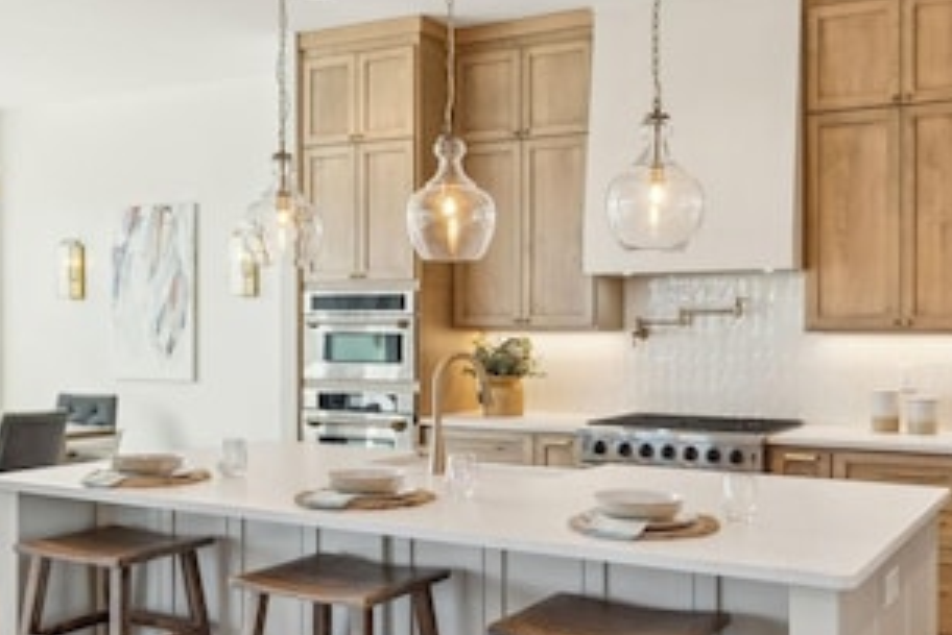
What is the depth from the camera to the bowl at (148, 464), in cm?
329.9
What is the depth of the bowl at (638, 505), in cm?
247.5
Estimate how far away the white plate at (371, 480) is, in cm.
288.8
